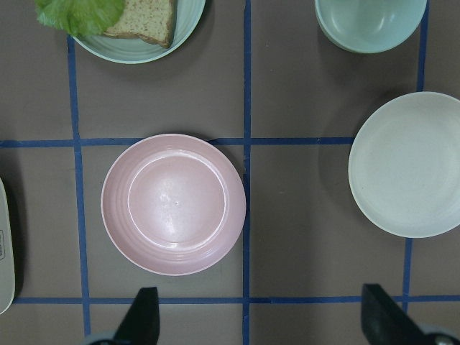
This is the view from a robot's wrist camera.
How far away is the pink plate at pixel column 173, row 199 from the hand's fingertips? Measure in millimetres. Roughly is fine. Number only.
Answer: 345
